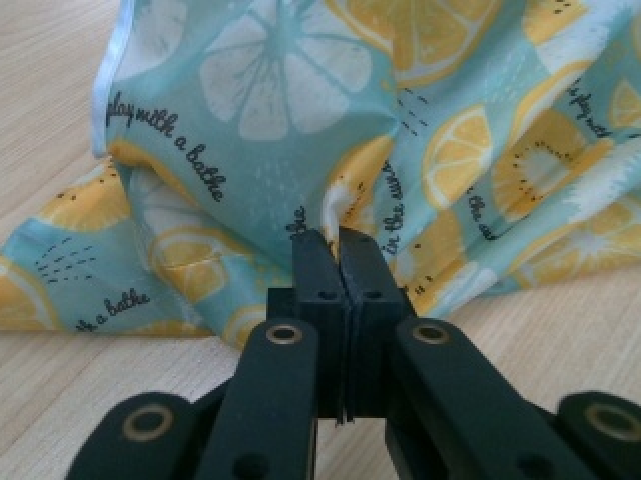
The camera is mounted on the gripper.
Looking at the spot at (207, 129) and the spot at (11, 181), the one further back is the spot at (11, 181).
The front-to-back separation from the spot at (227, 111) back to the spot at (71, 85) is 10.2 centimetres.
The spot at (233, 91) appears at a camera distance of 8.9 centimetres.
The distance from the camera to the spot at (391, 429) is 7.6 centimetres.
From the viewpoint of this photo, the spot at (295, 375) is 6.2 centimetres away.
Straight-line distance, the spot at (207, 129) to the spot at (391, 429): 6.9 centimetres.
